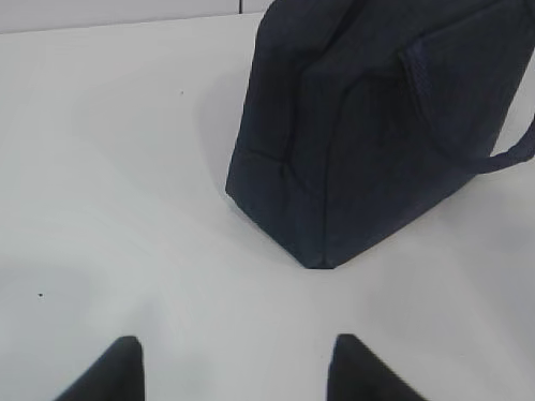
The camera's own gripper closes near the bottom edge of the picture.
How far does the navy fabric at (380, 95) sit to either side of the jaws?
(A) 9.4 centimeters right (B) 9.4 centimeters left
A

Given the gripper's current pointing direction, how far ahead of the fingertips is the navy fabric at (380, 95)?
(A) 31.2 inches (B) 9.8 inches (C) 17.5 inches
B

